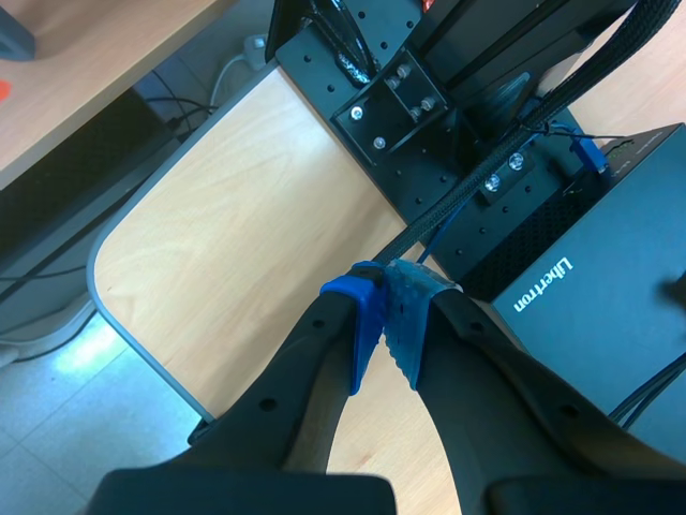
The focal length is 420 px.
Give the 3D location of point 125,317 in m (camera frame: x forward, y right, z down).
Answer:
(0.341, -0.180, 0.042)

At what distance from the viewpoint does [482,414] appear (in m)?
0.081

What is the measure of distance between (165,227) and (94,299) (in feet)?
0.263

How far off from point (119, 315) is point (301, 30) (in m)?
0.276

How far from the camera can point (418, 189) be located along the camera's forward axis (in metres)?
0.373

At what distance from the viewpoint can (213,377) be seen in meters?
0.358

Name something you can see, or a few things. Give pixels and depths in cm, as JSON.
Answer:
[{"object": "black equipment box", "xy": [600, 311], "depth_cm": 33.3}]

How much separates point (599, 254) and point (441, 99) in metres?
0.174

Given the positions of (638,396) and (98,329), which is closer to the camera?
(638,396)

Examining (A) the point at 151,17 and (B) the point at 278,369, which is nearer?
(B) the point at 278,369

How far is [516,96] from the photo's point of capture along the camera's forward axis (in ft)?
0.860

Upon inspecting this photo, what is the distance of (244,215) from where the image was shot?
1.160 ft

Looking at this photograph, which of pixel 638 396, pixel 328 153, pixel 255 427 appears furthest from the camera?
pixel 328 153

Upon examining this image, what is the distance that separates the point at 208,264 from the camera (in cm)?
35.1

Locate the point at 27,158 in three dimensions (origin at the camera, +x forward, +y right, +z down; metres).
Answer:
(0.340, -0.261, -0.088)

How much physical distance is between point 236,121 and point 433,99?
15.9 cm

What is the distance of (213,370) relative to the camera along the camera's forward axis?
0.357 meters

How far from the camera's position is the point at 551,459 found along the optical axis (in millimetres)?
61
